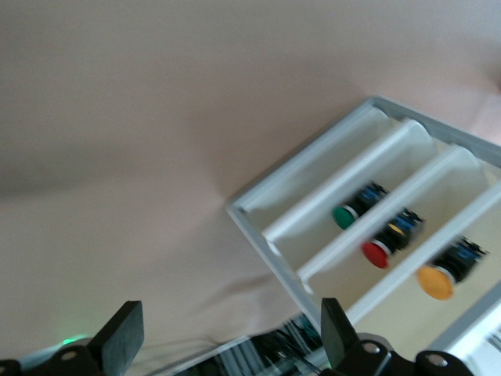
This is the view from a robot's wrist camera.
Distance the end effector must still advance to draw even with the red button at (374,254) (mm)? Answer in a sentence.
The forward distance from the fingertips along the tool axis to the red button at (374,254) is 204 mm.

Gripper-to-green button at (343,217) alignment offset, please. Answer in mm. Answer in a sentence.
To point right at the green button at (343,217), I need to shift 134 mm to the right and 4 mm up.

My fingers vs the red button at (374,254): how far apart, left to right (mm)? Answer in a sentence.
The off-center distance of the red button at (374,254) from the gripper centerline is 159 mm to the right.

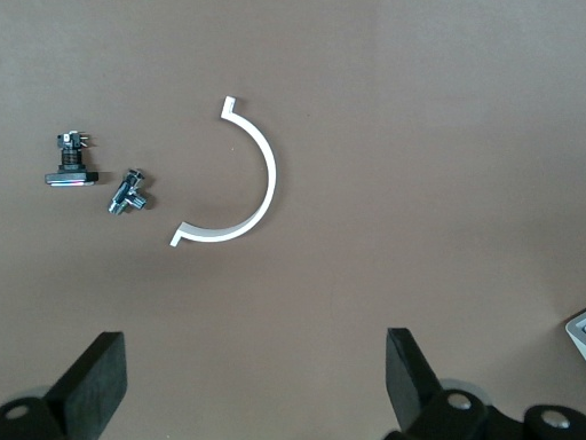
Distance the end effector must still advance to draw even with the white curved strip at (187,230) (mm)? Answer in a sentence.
The forward distance from the fingertips along the tool axis to the white curved strip at (187,230) is 383 mm.

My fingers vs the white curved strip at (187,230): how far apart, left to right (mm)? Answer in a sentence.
The off-center distance of the white curved strip at (187,230) from the gripper centerline is 113 mm to the left.

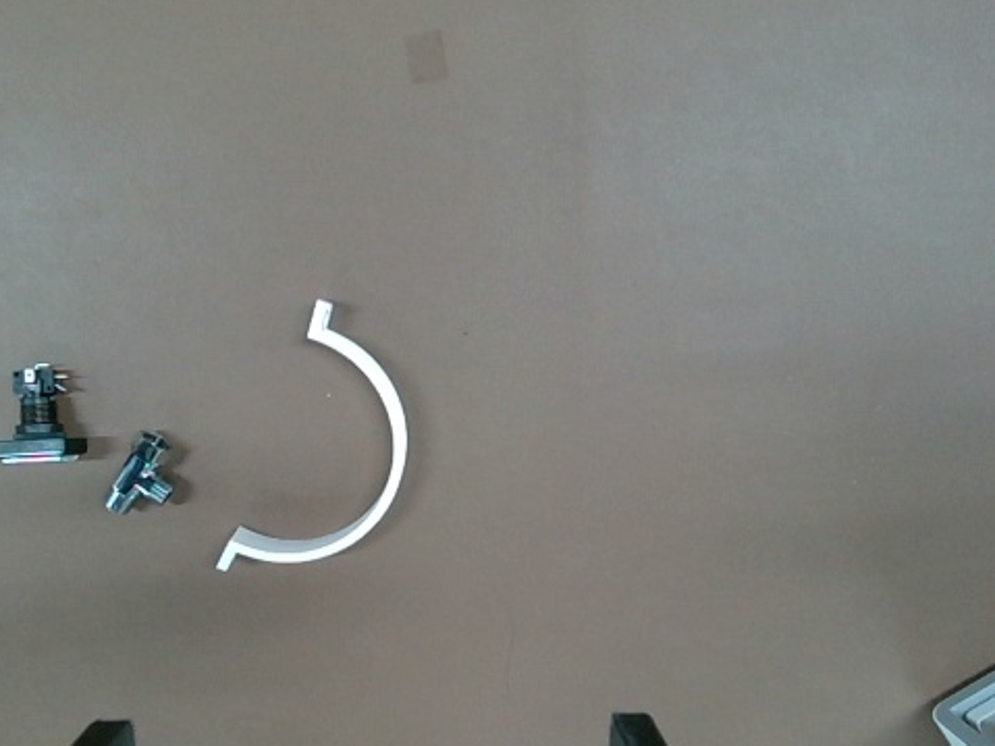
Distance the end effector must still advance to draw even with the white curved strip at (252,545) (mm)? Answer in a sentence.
The forward distance from the fingertips along the tool axis to the white curved strip at (252,545) is 384 mm.

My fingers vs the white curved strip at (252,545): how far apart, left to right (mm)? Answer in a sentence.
The off-center distance of the white curved strip at (252,545) from the gripper centerline is 111 mm to the left.

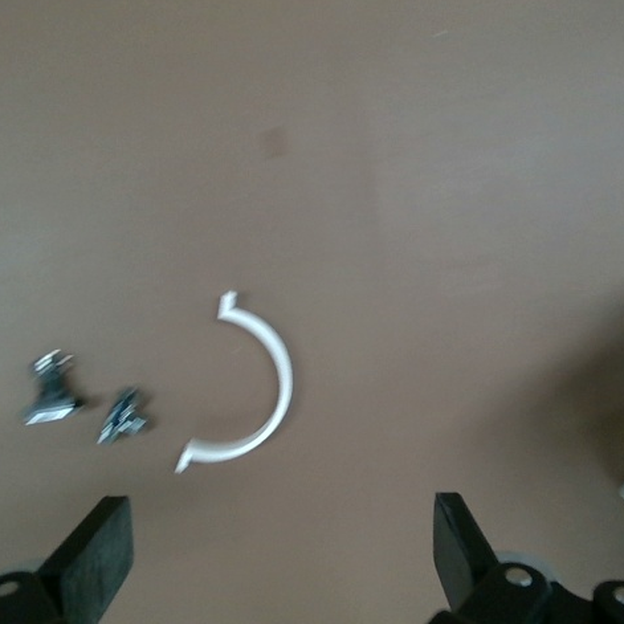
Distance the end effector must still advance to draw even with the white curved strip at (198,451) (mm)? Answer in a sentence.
The forward distance from the fingertips along the tool axis to the white curved strip at (198,451) is 379 mm.

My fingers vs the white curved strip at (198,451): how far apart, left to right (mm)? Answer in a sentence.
The off-center distance of the white curved strip at (198,451) from the gripper centerline is 120 mm to the left.

